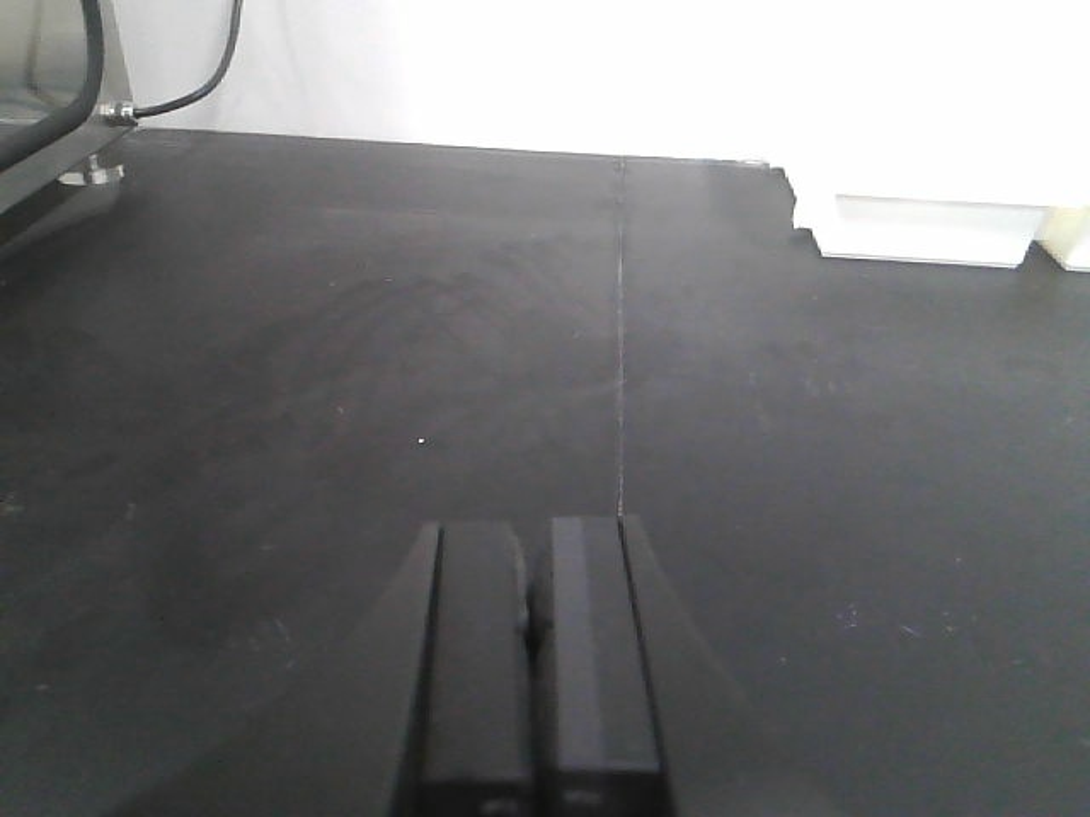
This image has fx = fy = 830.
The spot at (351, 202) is 0.000m above the table.
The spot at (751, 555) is 0.000m above the table.
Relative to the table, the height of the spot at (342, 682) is 0.170m.
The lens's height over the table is 0.238m.
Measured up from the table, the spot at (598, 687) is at 0.169m.
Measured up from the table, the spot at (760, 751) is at 0.175m.
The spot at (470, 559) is 0.165m above the table.
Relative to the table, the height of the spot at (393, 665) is 0.169m.
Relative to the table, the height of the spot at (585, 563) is 0.166m.
